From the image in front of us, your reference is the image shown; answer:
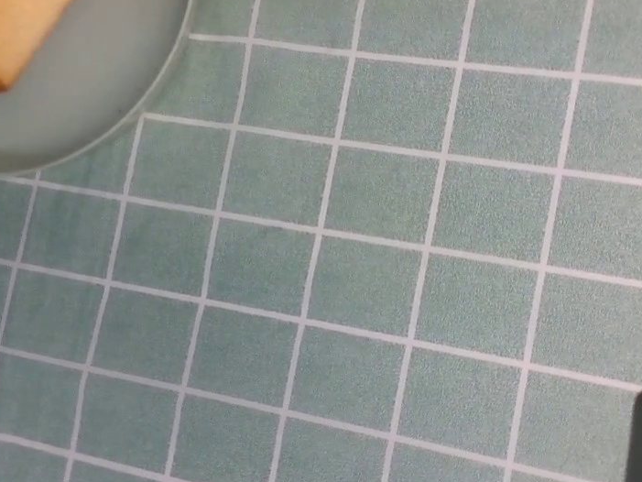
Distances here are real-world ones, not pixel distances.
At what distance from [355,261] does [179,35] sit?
13.1 cm

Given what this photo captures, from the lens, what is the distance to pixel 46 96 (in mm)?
412

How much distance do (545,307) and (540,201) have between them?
0.044 metres

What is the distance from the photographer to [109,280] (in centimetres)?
39.4

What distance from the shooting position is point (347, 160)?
365 mm

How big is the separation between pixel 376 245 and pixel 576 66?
0.364ft

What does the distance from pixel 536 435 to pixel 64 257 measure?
0.232m

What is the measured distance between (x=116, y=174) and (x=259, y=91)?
0.262ft

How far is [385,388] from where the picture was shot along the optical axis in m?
0.347

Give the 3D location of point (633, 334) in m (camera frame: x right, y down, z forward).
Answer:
(0.122, 0.036, 0.319)

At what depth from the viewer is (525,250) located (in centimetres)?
33.6

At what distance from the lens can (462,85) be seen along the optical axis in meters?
0.353

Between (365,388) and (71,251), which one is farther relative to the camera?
(71,251)

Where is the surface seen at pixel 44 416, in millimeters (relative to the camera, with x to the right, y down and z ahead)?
(-129, 82, 396)

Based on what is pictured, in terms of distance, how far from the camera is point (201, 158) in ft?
1.269

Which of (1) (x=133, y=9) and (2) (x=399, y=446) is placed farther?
(1) (x=133, y=9)

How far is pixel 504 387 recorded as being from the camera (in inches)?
13.08

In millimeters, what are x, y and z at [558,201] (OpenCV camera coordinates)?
(97, -16, 335)

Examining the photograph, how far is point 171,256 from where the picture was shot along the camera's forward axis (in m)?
0.386

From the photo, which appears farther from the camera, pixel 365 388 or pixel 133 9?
pixel 133 9

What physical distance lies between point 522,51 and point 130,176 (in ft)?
0.617
